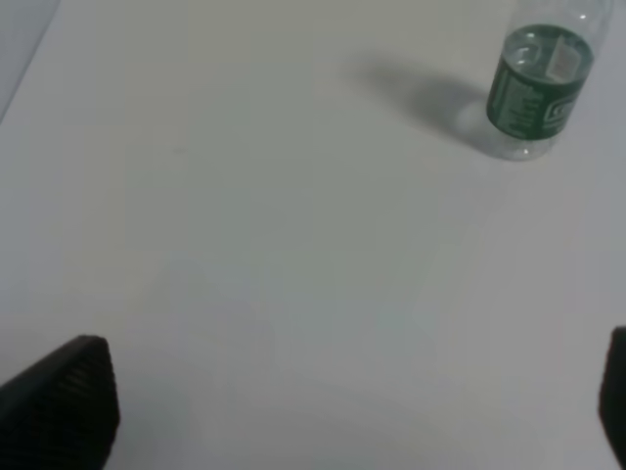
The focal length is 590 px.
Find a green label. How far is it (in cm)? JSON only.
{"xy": [529, 105], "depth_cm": 40.3}
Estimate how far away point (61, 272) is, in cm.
39.6
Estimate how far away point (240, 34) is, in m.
0.550
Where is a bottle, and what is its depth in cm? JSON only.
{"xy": [555, 36], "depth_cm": 37.5}
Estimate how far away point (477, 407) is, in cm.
33.5
